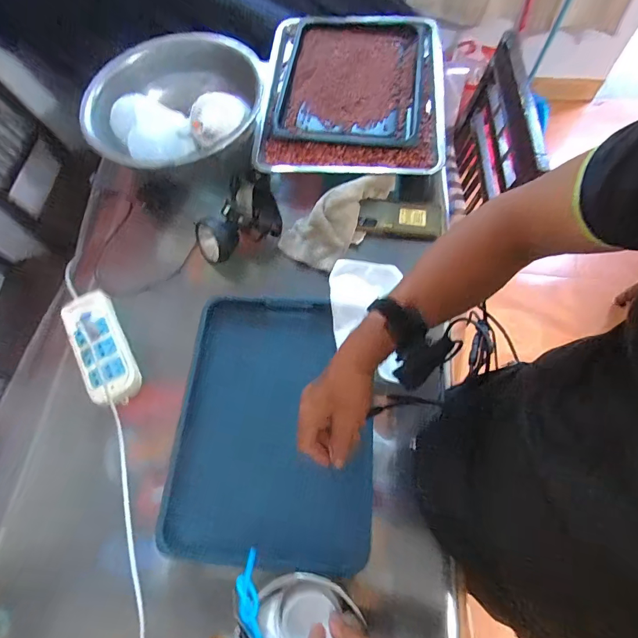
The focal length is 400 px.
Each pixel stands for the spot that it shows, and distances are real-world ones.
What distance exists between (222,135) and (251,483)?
60.1 cm

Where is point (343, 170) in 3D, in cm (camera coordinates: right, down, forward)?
(4.6, -28.1, 74.9)

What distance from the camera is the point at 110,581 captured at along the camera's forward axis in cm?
65.0

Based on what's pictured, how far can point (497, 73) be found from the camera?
72.9 cm

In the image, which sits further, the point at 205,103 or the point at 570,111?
the point at 570,111

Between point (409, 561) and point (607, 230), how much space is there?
0.602 meters

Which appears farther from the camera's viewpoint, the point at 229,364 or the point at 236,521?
the point at 229,364

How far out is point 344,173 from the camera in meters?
0.753

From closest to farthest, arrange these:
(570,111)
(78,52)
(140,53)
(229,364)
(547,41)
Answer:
1. (229,364)
2. (140,53)
3. (78,52)
4. (547,41)
5. (570,111)

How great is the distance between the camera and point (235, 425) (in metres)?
0.649

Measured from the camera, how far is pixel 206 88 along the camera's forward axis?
33.49 inches

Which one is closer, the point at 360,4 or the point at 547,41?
the point at 360,4

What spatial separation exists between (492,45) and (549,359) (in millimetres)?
1841

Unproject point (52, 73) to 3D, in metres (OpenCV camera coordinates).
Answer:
(-0.892, -0.820, 1.321)

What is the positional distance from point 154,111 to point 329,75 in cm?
36.2

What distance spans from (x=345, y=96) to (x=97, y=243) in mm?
597

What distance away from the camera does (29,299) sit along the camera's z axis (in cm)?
123.0

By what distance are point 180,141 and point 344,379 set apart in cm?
59.6

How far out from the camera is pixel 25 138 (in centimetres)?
123.1

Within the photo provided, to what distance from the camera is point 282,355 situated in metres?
0.688

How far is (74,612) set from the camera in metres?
0.636

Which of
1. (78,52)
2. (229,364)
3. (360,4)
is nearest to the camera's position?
(229,364)

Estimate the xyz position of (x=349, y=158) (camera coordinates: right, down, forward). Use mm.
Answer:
(60, -315, 777)
